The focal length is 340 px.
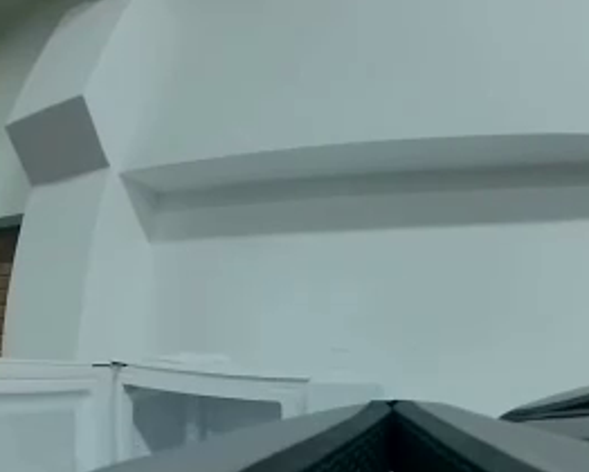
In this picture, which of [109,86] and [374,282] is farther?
[109,86]

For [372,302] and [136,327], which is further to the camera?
[136,327]

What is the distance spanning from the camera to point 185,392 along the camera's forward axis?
0.489m

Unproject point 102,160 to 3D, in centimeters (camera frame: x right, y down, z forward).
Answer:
(-54.0, -20.3, 93.5)

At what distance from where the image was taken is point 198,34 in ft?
3.473

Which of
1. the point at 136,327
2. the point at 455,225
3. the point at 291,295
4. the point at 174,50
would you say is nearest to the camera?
the point at 455,225

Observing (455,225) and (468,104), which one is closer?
(468,104)

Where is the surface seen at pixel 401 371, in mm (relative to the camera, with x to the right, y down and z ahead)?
(226, 308, 700)

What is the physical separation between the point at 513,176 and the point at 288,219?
599 millimetres

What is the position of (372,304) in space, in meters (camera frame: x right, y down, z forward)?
(0.175, 0.161, 0.768)

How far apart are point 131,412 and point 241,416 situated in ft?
0.852

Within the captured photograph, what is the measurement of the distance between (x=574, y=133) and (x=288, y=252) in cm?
74.7

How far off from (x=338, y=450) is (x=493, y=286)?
0.748 meters

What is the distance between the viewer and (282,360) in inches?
31.80

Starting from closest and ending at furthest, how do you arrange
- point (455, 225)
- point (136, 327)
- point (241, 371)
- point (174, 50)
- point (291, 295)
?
point (241, 371) < point (455, 225) < point (291, 295) < point (136, 327) < point (174, 50)

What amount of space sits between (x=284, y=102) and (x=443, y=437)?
2.804 ft

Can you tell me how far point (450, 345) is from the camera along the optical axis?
67.7 cm

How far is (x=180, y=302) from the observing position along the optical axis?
95.5cm

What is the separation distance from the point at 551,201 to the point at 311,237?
624mm

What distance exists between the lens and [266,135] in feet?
2.667

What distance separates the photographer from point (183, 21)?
1.123 meters

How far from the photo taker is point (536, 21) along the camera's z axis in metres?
0.678

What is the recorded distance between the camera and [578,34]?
62.3 centimetres
